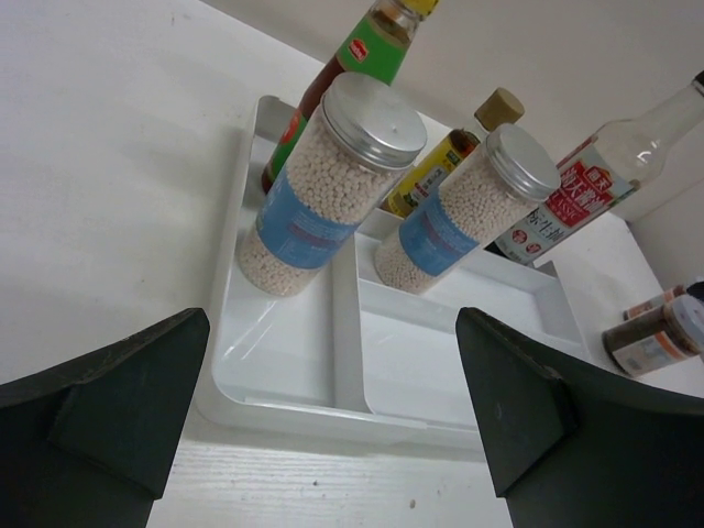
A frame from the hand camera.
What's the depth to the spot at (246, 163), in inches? 12.1 inches
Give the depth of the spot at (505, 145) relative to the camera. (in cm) 27.3 centimetres
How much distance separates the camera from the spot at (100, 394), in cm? 8.7 centimetres
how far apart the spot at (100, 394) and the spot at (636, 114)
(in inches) 31.0 inches
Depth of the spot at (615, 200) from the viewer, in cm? 37.7 centimetres
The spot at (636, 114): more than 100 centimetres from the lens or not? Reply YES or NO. NO
